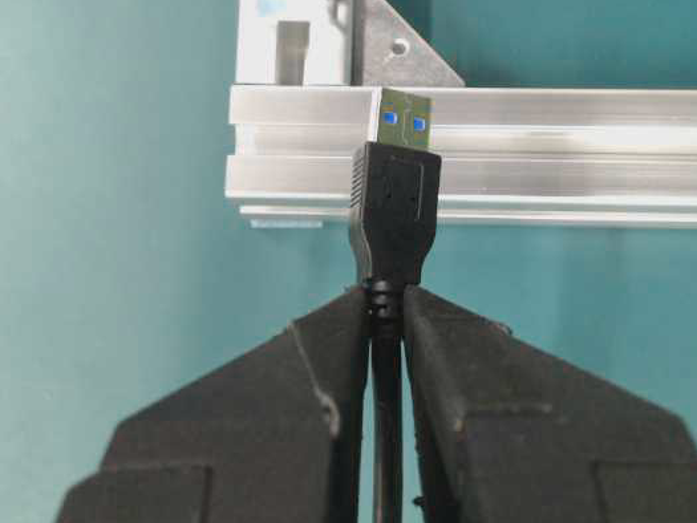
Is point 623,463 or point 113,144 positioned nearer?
point 623,463

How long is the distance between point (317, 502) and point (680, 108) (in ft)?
0.593

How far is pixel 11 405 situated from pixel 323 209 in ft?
0.349

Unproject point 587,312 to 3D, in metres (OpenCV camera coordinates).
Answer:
(0.067, 0.014, 0.239)

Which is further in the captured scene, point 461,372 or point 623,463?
point 461,372

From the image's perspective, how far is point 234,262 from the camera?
0.251 meters

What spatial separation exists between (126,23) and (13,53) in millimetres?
36

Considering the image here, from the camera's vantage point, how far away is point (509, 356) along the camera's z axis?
10.5 cm

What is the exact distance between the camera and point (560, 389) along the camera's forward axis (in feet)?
0.300

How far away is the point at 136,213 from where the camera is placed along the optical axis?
0.840 feet

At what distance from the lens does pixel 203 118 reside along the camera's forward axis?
26.0cm

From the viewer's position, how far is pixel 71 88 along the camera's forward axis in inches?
10.44

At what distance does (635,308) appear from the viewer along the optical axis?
0.239 metres

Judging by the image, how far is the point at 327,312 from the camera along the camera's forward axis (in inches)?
5.12

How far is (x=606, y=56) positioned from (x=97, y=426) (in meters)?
0.182

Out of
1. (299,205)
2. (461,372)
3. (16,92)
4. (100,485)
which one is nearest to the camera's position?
(100,485)

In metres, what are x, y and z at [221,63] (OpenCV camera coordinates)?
(-0.038, -0.060, 0.263)

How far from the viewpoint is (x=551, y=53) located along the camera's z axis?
0.256 metres

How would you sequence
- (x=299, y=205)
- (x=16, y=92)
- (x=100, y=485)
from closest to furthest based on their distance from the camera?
(x=100, y=485), (x=299, y=205), (x=16, y=92)

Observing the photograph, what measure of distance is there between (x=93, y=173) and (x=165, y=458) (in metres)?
0.198

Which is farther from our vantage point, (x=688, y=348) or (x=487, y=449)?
(x=688, y=348)

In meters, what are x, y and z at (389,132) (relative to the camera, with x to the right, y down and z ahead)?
(0.008, -0.025, 0.167)

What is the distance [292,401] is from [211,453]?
0.51 inches
